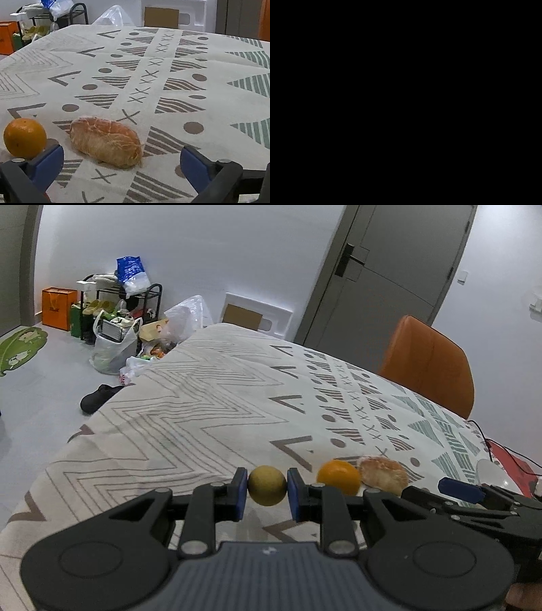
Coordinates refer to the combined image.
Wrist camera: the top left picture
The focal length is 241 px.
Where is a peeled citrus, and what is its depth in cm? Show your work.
Pixel: (106, 142)
Opposite edges: (100, 161), (112, 121)
Size in pixels = √((112 − 100)² + (161 − 121)²) = 42 px
Actual size ≈ 3.6 cm
Depth = focal length × actual size / size in pixels = 241 × 3.6 / 42 = 20.7 cm
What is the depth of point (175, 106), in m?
0.239
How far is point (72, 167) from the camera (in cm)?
19.0
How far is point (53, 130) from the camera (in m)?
0.226
